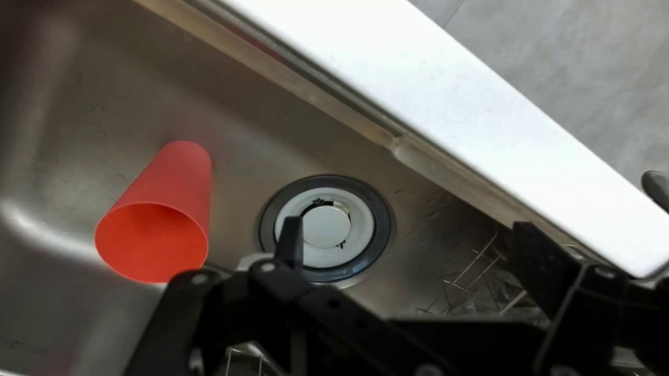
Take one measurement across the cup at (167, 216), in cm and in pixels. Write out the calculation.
Real size ≈ 8.8 cm
Edge pixels: (130, 185), (207, 250)
Apparent size = √((207 - 130)² + (250 - 185)²) = 101 px
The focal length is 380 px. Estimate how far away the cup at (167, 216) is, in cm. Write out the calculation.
Depth = focal length · real size / apparent size = 380 · 8.8 / 101 = 33.1 cm
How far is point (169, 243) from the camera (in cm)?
37.8
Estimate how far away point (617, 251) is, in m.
0.32
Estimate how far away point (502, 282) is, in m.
0.48
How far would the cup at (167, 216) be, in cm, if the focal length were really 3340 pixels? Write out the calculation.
Depth = focal length · real size / apparent size = 3340 · 8.8 / 101 = 291.0 cm
